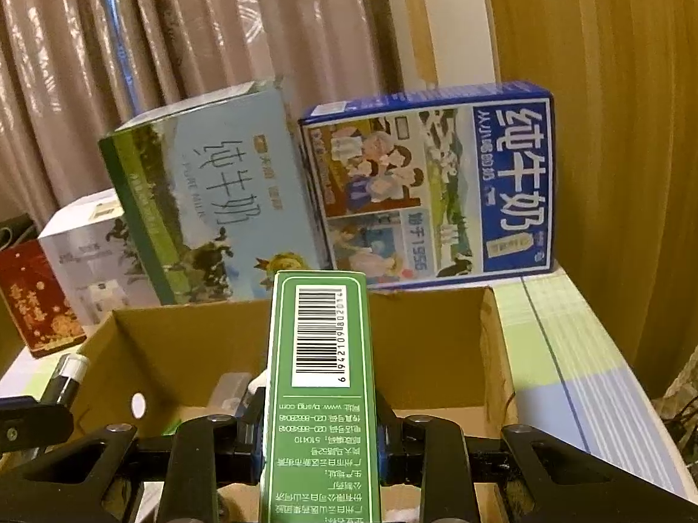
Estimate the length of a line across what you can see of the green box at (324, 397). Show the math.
Actual span ≈ 2.6 cm
Opposite edges: (267, 397), (374, 397)
Span in the image = 374 − 267 = 107 px
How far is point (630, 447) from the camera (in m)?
0.298
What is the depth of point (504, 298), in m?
0.505
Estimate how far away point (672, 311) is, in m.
0.688
